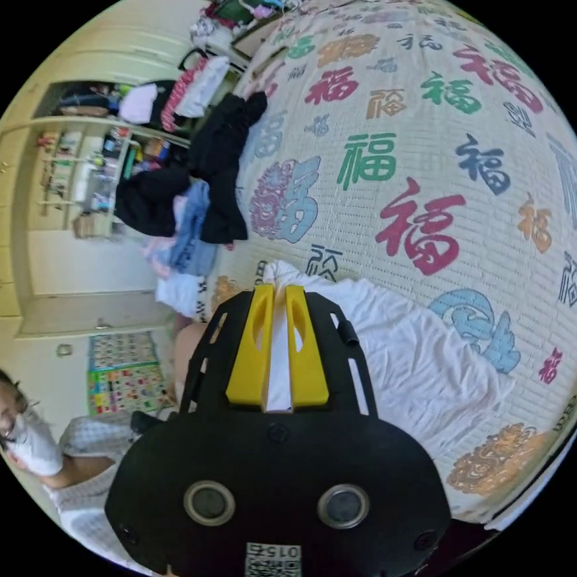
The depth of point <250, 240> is 39.2 cm.
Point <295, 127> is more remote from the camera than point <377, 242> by 7.5 cm.
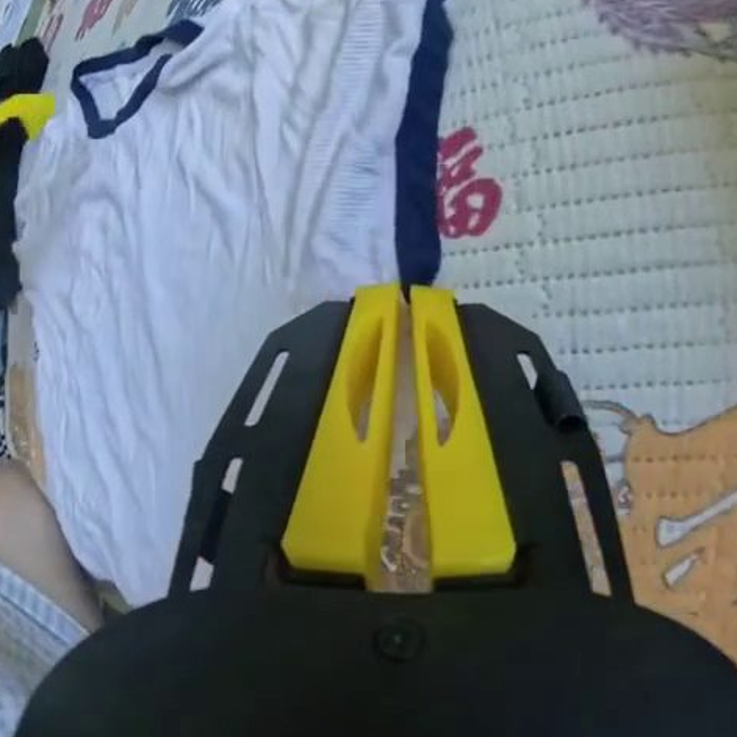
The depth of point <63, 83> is 42.6 cm.
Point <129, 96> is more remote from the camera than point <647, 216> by 17.7 cm.
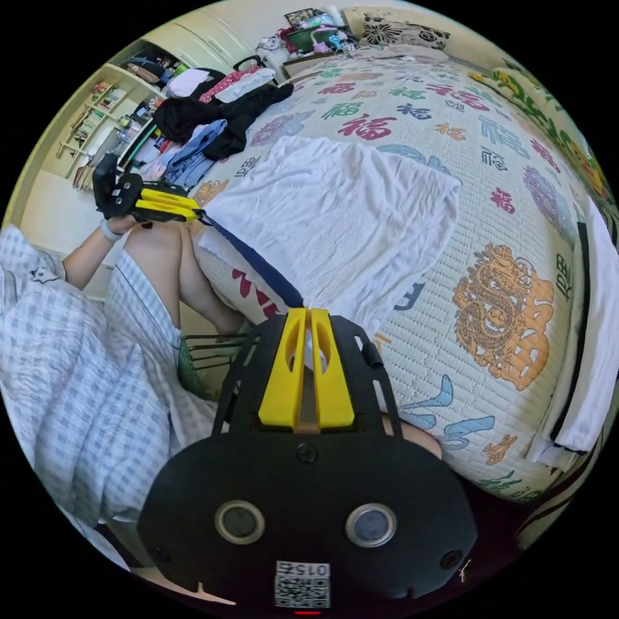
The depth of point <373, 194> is 21.3 cm.
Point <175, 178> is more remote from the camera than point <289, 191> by 11.8 cm.
